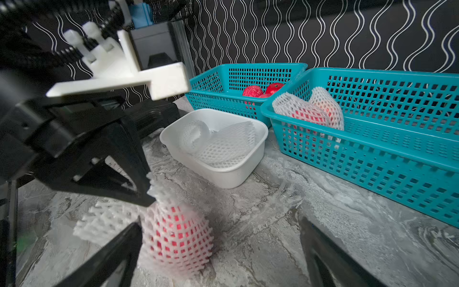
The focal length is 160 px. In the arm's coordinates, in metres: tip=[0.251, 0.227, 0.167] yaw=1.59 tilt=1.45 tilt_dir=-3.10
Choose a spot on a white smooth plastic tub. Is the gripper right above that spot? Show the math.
White smooth plastic tub: at (228, 177)
Going straight down, the gripper lands: below the image
Error right in the image ≈ -0.010 m
Error up in the image ≈ 0.148 m
Image right, in the arm's axes = (cos(yaw), sin(yaw)) = (cos(1.59), sin(1.59)) = (-0.019, 1.000)
Image up, in the arm's axes = (-sin(yaw), cos(yaw)) = (-1.000, -0.019)
Move = error right * image right + error up * image up = -0.010 * (-0.019, 1.000) + 0.148 * (-1.000, -0.019) = (-0.148, -0.013) m
Goal = tip + move = (0.251, 0.227) + (-0.148, -0.013) = (0.103, 0.214) m
Length of the move = sqrt((-0.148)^2 + (-0.013)^2) = 0.149 m
Lined up (within 0.02 m)? 0.149 >= 0.02, so no
